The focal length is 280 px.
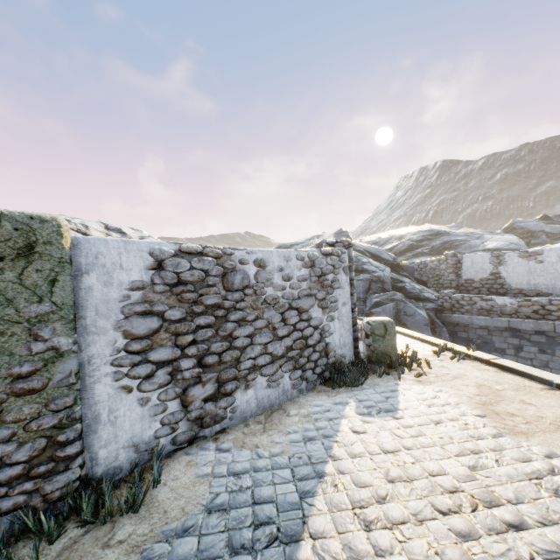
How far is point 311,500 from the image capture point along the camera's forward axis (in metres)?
2.96

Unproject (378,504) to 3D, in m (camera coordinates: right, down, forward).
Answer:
(1.00, 2.28, 2.85)

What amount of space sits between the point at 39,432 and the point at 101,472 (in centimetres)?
92

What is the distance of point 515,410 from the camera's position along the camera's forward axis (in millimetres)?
4492

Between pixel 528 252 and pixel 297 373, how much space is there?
1300cm

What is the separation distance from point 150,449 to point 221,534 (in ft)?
5.35

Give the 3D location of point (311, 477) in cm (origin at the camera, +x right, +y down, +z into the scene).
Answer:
(37, 232, 329)

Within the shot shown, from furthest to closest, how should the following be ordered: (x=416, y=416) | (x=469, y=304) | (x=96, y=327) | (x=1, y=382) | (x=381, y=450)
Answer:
(x=469, y=304) → (x=416, y=416) → (x=381, y=450) → (x=96, y=327) → (x=1, y=382)

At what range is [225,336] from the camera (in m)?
4.57

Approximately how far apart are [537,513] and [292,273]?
14.4 ft

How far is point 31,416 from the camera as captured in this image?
2867 millimetres

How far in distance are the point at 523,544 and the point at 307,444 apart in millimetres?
2295

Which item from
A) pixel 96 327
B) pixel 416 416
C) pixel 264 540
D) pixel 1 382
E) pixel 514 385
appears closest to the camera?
pixel 264 540

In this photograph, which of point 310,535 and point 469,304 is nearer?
point 310,535

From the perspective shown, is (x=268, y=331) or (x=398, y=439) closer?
(x=398, y=439)

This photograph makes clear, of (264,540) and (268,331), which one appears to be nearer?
(264,540)

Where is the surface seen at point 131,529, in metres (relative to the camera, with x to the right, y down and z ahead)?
(-1.45, 2.44, 2.73)

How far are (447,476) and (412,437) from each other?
77cm

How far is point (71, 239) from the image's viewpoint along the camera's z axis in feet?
10.7

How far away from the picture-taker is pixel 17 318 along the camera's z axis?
2.83 metres

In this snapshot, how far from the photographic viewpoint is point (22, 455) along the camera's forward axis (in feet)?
9.23

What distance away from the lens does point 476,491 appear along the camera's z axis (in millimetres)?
2934

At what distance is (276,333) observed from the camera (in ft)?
17.4
